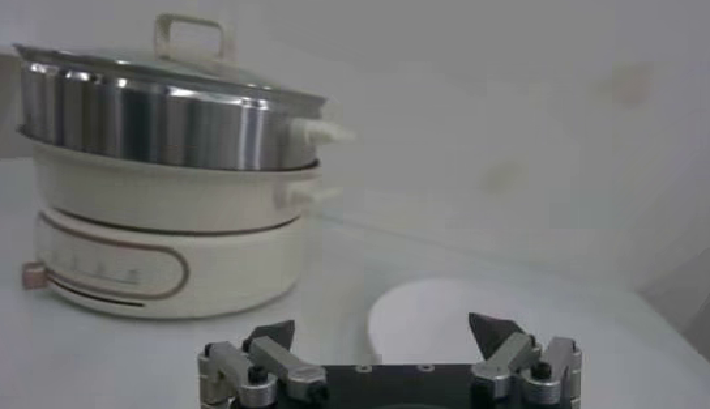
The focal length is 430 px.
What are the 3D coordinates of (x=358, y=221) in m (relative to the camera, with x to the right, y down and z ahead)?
(0.006, 0.032, 0.795)

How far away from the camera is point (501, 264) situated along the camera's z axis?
2.344 feet

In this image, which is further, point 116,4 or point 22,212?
point 116,4

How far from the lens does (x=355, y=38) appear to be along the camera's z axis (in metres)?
0.747

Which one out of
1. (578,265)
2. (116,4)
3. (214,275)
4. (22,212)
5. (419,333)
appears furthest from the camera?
(116,4)

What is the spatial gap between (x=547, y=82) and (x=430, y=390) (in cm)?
65.0

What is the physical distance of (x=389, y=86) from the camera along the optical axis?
0.743 meters

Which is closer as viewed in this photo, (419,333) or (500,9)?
(419,333)

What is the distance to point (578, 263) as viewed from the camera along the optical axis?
2.352ft

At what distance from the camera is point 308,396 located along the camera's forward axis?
14.5 centimetres

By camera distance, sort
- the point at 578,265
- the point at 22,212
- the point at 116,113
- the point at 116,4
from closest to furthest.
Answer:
the point at 116,113 < the point at 22,212 < the point at 578,265 < the point at 116,4

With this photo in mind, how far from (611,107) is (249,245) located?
59.0 centimetres

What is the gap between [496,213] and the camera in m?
0.734

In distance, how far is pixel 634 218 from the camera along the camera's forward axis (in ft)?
2.245

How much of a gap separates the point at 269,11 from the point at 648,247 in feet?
2.497

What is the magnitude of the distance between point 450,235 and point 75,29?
33.37 inches

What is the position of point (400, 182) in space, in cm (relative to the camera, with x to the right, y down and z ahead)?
(8.0, -3.9, 76.4)

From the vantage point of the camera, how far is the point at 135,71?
0.333 m

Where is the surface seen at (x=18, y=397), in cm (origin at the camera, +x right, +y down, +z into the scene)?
(-22.8, 13.1, 28.8)

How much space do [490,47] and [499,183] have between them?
218mm

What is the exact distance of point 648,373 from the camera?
1.327ft

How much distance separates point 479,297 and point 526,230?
254 millimetres

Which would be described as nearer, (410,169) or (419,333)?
(419,333)
